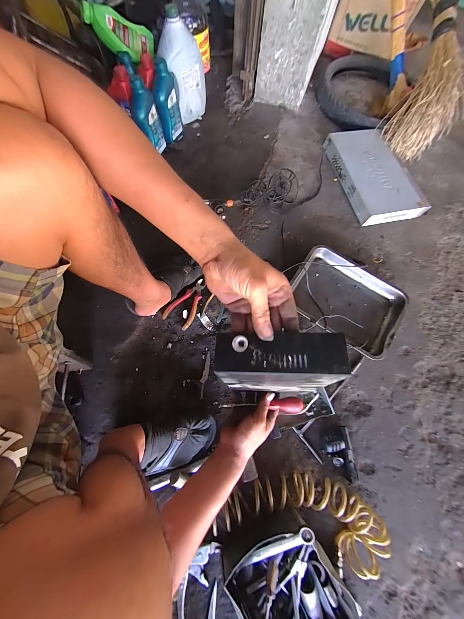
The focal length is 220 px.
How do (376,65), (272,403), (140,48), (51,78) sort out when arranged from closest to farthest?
1. (51,78)
2. (272,403)
3. (140,48)
4. (376,65)

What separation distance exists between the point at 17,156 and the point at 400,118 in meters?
1.222

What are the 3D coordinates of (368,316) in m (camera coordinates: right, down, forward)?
(0.453, 0.022, 0.744)

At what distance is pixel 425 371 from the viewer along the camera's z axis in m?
0.702

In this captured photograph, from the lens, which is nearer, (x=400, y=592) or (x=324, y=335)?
(x=324, y=335)

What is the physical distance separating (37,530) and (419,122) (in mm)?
1377

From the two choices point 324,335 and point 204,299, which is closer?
point 324,335

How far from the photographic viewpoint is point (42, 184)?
198mm

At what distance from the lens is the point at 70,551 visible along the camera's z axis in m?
0.142

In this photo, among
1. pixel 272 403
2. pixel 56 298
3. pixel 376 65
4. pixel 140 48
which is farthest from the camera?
pixel 376 65

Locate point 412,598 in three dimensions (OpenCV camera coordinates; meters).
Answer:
(0.419, 0.675, 0.532)

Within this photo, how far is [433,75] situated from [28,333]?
1373mm

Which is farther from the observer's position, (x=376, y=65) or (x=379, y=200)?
(x=376, y=65)

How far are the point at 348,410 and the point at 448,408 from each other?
0.302 m

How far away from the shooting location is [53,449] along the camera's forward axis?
262mm

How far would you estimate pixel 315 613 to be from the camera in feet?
1.518

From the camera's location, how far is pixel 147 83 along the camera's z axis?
2.580 ft

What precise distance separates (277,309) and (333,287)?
559 millimetres

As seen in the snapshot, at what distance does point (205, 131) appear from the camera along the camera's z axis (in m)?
0.970

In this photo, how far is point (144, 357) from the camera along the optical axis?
65.9 cm

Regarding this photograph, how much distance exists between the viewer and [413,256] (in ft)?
2.719

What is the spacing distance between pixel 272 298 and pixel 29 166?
276 millimetres

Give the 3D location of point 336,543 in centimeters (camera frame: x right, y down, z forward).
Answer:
(25.2, 56.6, 54.7)
